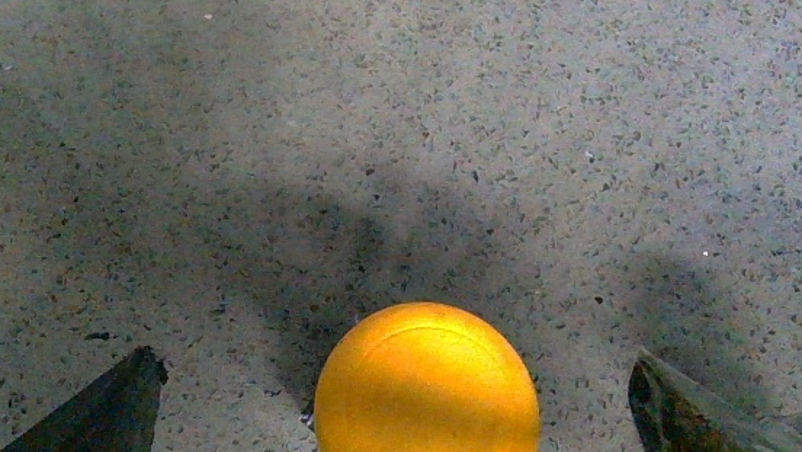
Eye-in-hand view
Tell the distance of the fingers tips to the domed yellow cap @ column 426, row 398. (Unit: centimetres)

1.1 cm

